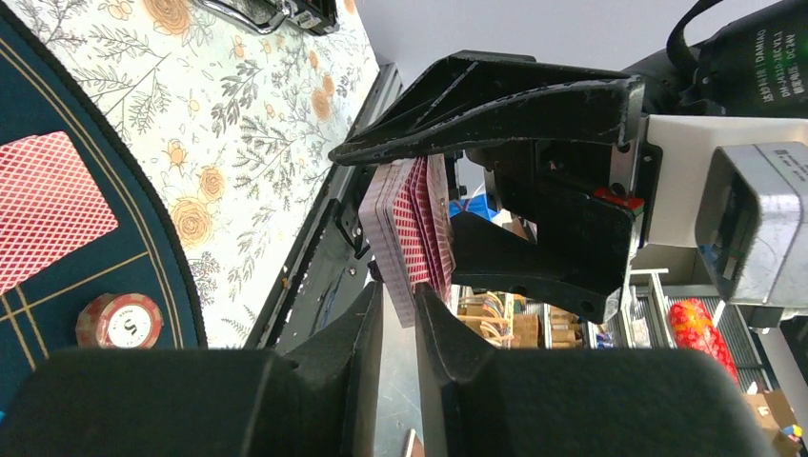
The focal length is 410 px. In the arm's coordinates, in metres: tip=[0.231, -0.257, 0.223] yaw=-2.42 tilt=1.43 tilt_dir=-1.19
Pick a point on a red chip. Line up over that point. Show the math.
Red chip: pixel (119, 323)
Spot straight below the gripper: (51, 311)
Offset right in the picture ≈ 0.027 m
Offset up in the picture ≈ -0.004 m
Picture right, in the arm's axes = (cos(yaw), sin(yaw)) = (cos(-2.42), sin(-2.42)) = (-0.751, -0.661)
Picture up, in the arm's axes = (-sin(yaw), cos(yaw)) = (0.661, -0.751)
Move = offset right × picture right + offset up × picture up = 0.027 × (-0.751, -0.661) + (-0.004) × (0.661, -0.751) = (-0.023, -0.015) m
New position = tip + move = (0.231, -0.257) + (-0.023, -0.015) = (0.208, -0.272) m
Length of the move = √((-0.023)² + (-0.015)²) = 0.027 m
Lined up to begin with (within 0.02 m)? 0.027 ≥ 0.02, so no
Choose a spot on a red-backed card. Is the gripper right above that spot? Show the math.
Red-backed card: pixel (57, 214)
Spot straight below the gripper: (51, 311)
Offset right in the picture ≈ -0.012 m
Offset up in the picture ≈ 0.053 m
Picture right, in the arm's axes = (cos(yaw), sin(yaw)) = (cos(-2.42), sin(-2.42)) = (-0.751, -0.661)
Picture up, in the arm's axes = (-sin(yaw), cos(yaw)) = (0.661, -0.751)
Move = offset right × picture right + offset up × picture up = -0.012 × (-0.751, -0.661) + 0.053 × (0.661, -0.751) = (0.044, -0.032) m
New position = tip + move = (0.231, -0.257) + (0.044, -0.032) = (0.275, -0.289) m
Length of the move = √(0.044² + (-0.032)²) = 0.054 m
Lined up (within 0.02 m)? 0.054 ≥ 0.02, so no
